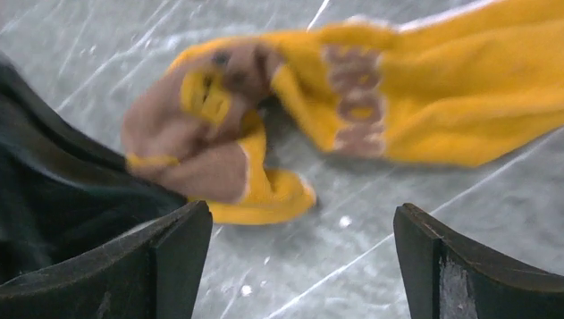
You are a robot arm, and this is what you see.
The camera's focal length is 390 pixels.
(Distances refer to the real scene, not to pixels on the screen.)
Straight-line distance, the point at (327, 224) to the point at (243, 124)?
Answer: 9.6 centimetres.
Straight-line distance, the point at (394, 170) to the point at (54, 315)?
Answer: 24.4 centimetres.
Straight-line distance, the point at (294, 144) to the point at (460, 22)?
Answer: 15.1 centimetres.
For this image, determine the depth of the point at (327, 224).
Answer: 28.8 centimetres.
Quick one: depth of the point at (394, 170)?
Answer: 27.7 centimetres.
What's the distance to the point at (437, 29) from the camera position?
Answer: 26.7 centimetres.
